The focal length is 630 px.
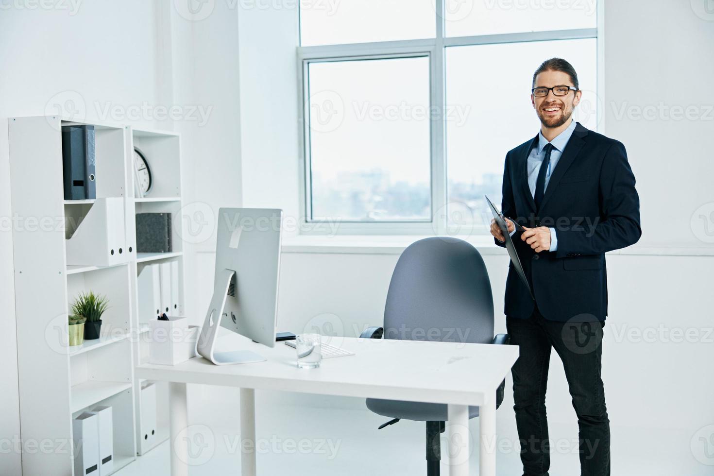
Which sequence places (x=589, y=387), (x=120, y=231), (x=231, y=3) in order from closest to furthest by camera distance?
(x=589, y=387) → (x=120, y=231) → (x=231, y=3)

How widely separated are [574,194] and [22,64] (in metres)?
2.35

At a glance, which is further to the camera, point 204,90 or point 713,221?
point 204,90

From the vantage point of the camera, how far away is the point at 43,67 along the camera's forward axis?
9.24 ft

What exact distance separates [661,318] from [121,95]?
307 centimetres

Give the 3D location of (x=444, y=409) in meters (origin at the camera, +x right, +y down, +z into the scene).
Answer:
(0.32, 0.64, 2.34)

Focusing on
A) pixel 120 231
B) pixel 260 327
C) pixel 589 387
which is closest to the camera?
pixel 260 327

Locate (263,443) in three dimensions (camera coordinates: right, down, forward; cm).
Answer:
(-49, 107, 328)

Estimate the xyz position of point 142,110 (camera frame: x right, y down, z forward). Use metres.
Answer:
(-1.21, -0.72, 3.55)

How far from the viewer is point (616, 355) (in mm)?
3340

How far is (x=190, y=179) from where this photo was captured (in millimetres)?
3902

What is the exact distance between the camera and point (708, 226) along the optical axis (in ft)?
10.5

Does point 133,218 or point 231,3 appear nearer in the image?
point 133,218

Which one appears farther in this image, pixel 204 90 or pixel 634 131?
pixel 204 90

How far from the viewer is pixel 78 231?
281 cm

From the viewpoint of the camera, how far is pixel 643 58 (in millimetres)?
3256

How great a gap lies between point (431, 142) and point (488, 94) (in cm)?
46

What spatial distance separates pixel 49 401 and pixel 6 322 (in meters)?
0.38

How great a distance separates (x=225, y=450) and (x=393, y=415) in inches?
48.1

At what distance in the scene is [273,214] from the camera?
6.28ft

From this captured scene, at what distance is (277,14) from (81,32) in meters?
1.40

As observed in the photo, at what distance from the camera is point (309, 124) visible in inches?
171

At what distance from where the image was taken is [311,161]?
14.4 ft
